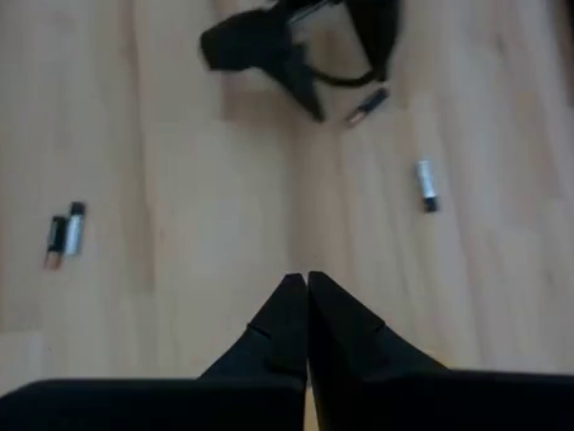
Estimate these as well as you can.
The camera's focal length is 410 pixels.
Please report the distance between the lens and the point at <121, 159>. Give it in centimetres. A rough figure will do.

34 cm

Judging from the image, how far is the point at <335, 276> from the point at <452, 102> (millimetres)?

183 mm

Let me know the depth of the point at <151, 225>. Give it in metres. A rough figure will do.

0.33 m

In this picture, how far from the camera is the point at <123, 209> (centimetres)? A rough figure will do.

33 cm

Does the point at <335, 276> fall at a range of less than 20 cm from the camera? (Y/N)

N

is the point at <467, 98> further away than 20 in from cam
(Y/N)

N

